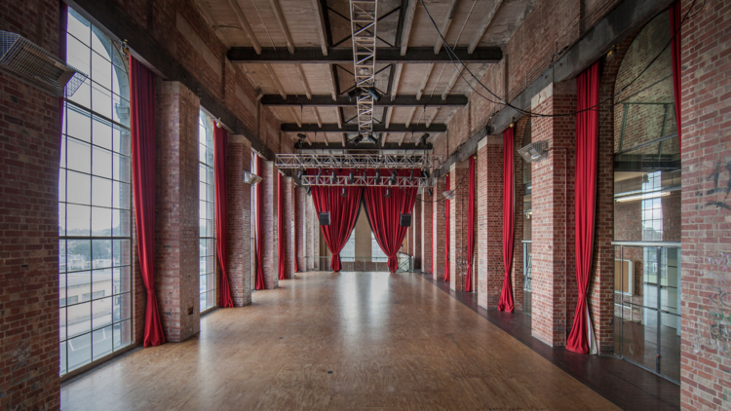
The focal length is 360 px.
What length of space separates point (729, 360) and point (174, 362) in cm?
585

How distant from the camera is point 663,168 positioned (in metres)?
4.76

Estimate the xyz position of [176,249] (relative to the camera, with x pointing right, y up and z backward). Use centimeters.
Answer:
(-292, -69, -553)

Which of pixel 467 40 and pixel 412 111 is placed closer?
pixel 467 40

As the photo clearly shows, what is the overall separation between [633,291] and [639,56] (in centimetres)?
345

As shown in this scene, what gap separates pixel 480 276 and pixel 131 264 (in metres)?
7.39

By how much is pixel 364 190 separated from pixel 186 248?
1176 cm

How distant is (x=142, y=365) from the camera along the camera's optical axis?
470 centimetres

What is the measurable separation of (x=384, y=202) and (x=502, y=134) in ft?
30.3

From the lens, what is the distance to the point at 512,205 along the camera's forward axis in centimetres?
786

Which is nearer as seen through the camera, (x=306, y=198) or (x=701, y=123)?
(x=701, y=123)

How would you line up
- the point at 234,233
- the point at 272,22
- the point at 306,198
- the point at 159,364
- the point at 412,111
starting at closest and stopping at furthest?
the point at 159,364 < the point at 272,22 < the point at 234,233 < the point at 412,111 < the point at 306,198

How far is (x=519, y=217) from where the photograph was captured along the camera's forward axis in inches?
317

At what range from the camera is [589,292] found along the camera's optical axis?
17.1 feet

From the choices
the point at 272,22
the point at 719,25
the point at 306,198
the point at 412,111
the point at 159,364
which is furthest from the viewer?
the point at 306,198

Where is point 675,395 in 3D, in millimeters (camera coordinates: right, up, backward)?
(3371, -2069, -3881)

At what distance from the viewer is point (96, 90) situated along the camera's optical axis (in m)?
4.64

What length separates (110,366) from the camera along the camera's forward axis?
15.1 feet

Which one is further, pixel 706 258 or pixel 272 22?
pixel 272 22

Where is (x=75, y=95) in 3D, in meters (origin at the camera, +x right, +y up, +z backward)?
(-3.43, 1.30, -4.23)

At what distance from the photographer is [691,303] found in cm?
310

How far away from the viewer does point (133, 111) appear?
498cm

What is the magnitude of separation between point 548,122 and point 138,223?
250 inches
